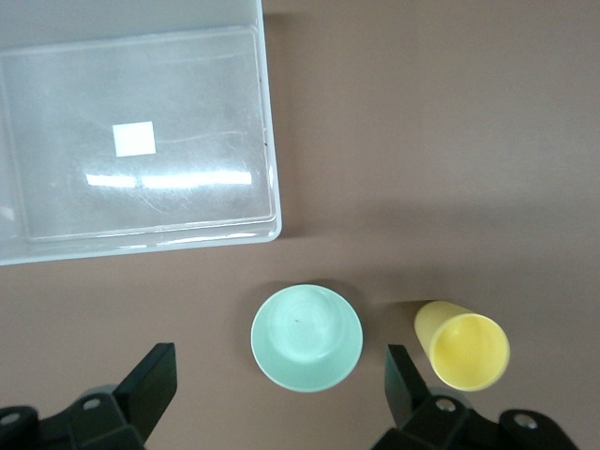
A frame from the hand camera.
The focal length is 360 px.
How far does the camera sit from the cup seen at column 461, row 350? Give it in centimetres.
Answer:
40.4 cm
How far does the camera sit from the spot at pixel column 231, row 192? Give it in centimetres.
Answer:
41.8 cm
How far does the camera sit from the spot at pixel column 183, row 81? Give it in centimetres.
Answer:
40.6 cm
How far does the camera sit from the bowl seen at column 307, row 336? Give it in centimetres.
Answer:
43.1 cm
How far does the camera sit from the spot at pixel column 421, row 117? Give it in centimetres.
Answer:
41.2 cm
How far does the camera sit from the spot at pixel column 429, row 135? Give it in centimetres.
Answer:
41.3 cm
